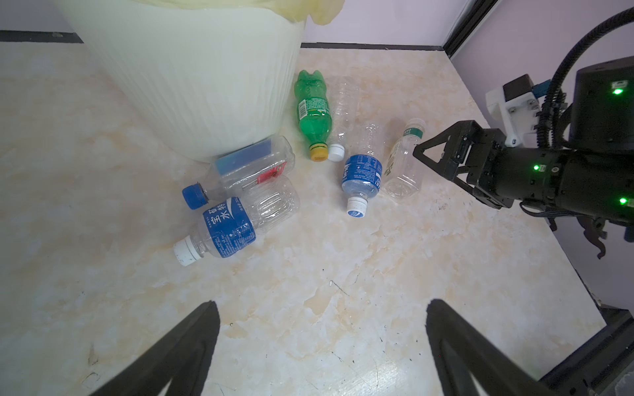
Which direction, left or right as seen in the image, should the green bottle at (313, 110) be nudged to get it farther from the blue cap at (194, 197)?
Answer:
right
Which direction, left or right in the image, do you nudge the blue cap at (194, 197) to move it farther from the green bottle at (313, 110)?
Answer:
left
Which side of the photo, top or bottom, should a crop start from so that the blue cap at (194, 197) disappears before the green bottle at (313, 110)?
Answer:
bottom
